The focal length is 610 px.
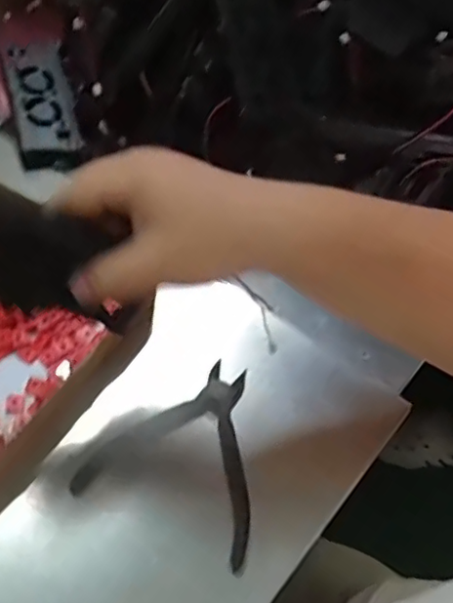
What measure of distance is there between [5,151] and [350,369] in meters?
0.40

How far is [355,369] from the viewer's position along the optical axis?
487mm

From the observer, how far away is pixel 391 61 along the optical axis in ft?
1.83

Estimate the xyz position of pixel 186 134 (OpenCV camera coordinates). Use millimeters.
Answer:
(-37, -147, 562)

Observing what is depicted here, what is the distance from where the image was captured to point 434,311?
1.222 ft

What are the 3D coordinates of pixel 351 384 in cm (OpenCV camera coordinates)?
(9.8, 6.7, 48.6)

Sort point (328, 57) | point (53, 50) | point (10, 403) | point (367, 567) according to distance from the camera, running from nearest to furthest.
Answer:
point (10, 403) → point (367, 567) → point (328, 57) → point (53, 50)

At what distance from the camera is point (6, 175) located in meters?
0.60

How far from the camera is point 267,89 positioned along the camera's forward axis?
57.5 cm

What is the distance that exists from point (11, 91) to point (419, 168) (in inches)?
15.59

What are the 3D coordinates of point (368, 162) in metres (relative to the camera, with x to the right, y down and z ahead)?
(0.116, -0.113, 0.536)

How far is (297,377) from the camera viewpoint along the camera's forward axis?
49.6cm

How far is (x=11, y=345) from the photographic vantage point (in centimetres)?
44.7

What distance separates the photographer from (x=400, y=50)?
0.56 metres

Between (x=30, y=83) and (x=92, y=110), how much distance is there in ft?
0.23

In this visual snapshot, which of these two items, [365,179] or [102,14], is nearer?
[365,179]

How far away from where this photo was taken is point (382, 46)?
565 millimetres

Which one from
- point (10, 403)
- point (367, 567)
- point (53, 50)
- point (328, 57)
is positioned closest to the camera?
point (10, 403)

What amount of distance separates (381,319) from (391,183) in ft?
0.64

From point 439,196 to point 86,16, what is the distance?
36.9 centimetres

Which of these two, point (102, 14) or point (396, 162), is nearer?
point (396, 162)

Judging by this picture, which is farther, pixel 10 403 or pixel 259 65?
pixel 259 65

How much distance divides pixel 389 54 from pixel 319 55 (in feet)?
0.20
